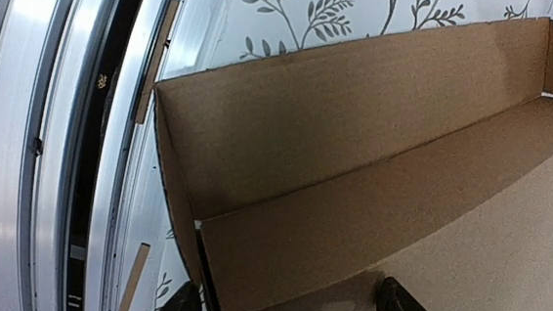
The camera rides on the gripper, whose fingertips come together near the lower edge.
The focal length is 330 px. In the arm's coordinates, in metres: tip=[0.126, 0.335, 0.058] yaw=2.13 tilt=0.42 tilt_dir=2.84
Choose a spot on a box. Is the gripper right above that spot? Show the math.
Box: at (412, 156)
Going straight down, the gripper lands at: (288, 297)
Error right in the picture ≈ 0.072 m
Error up in the picture ≈ 0.028 m
Picture right, in the arm's axes = (cos(yaw), sin(yaw)) = (cos(2.13), sin(2.13)) = (-0.531, 0.848)
Picture up, in the arm's axes = (-sin(yaw), cos(yaw)) = (-0.848, -0.531)
Move = error right * picture right + error up * picture up = 0.072 * (-0.531, 0.848) + 0.028 * (-0.848, -0.531) = (-0.062, 0.046) m
New position = tip + move = (0.126, 0.335) + (-0.062, 0.046) = (0.064, 0.381) m
Distance to move = sqrt((-0.062)^2 + 0.046^2) = 0.077 m
Lined up (within 0.02 m)? 0.077 >= 0.02, so no
